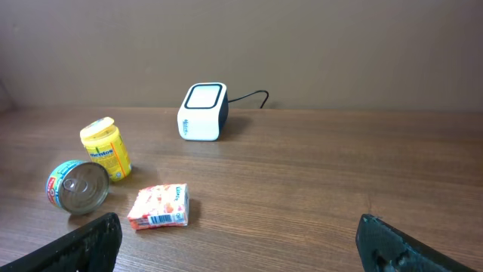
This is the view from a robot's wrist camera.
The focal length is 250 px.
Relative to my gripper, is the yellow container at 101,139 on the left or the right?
left
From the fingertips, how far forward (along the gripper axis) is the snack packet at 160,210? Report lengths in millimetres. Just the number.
169
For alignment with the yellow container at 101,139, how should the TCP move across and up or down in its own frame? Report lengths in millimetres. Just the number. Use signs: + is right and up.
-217, -93
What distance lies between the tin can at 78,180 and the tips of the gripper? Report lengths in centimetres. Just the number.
33.0
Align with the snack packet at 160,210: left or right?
left
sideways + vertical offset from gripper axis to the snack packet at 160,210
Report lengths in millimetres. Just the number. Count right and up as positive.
-101, -144
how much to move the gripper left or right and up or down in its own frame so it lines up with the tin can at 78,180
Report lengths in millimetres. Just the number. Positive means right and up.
-225, -126
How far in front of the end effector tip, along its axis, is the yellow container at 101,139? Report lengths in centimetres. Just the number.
27.0
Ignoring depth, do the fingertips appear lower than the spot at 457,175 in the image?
yes
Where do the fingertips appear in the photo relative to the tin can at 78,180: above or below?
below
